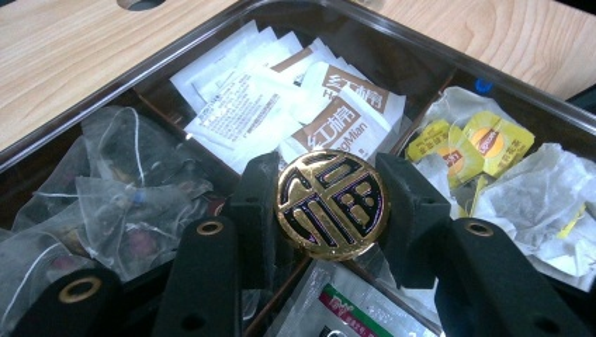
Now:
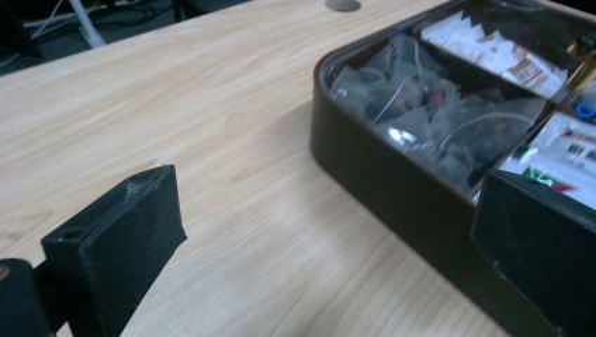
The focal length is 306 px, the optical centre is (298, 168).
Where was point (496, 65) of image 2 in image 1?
[285, 123]
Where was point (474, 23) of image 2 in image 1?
[280, 33]
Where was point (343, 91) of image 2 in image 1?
out of view
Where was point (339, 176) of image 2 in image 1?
out of view
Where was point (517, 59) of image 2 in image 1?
[326, 99]
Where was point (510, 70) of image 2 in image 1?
[302, 132]
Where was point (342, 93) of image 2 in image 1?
out of view
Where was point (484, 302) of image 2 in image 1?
out of view
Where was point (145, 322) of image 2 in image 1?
out of view
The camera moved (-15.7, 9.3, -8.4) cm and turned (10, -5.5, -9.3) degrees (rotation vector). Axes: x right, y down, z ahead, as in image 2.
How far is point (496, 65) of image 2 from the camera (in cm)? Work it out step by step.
In image 1: (285, 123)
Lens distortion: small
With the camera's turn undone = (285, 123) rotated by (-10, 5.5, 9.3) degrees = (317, 177)
Shift in x = 317 − 496 = -179 px
Pixels from centre = 317 − 298 = 19 px
Depth = (focal length × move right − pixels from centre × move ahead) / shift = (306 × (-15.7) − 19 × (-8.4)) / (-179) = (-4804.2 − (-159.6)) / (-179) = -4644.6 / (-179) = 25.9 cm
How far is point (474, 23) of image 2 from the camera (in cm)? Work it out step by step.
In image 1: (280, 33)
Lens distortion: small
With the camera's turn undone = (280, 33) rotated by (-10, 5.5, 9.3) degrees = (326, 94)
Shift in x = 326 − 474 = -148 px
Pixels from centre = 326 − 298 = 28 px
Depth = (focal length × move right − pixels from centre × move ahead) / shift = (306 × (-15.7) − 28 × (-8.4)) / (-148) = (-4804.2 − (-235.2)) / (-148) = -4569 / (-148) = 30.9 cm
